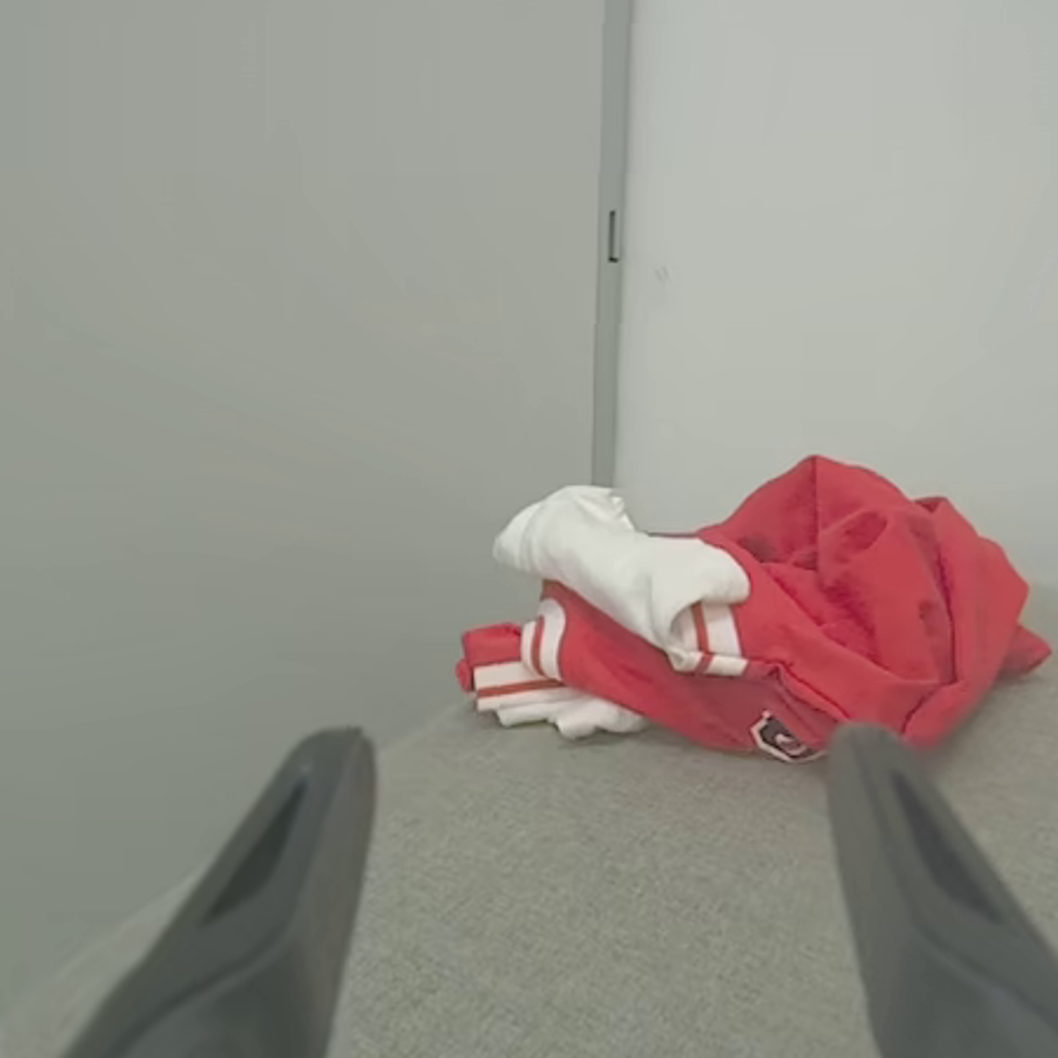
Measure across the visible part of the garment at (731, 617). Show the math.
Real span ≈ 21.7 cm
Edge pixels: (464, 653), (1022, 580)
Apparent span = sqrt((1022 - 464)^2 + (653 - 580)^2) = 563 px
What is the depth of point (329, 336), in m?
0.685
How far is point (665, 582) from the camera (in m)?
0.387
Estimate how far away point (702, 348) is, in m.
0.883
